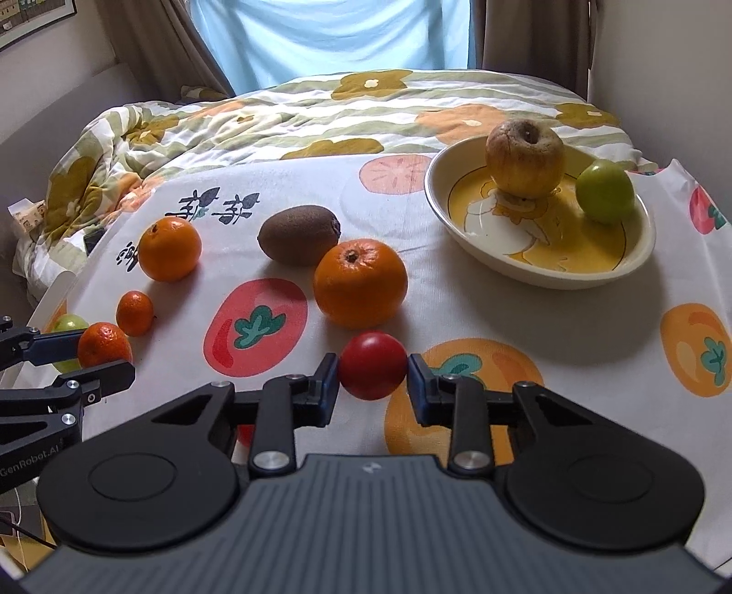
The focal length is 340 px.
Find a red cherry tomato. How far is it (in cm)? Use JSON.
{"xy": [372, 366], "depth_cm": 13.2}
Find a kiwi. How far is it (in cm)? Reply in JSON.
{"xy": [296, 236], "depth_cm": 24.7}
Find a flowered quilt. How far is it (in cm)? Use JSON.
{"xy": [136, 147], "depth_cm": 92.6}
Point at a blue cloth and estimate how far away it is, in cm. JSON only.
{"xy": [263, 44], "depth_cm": 130.3}
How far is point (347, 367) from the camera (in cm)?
13.5
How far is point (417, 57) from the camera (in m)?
1.33
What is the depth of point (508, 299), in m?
0.22
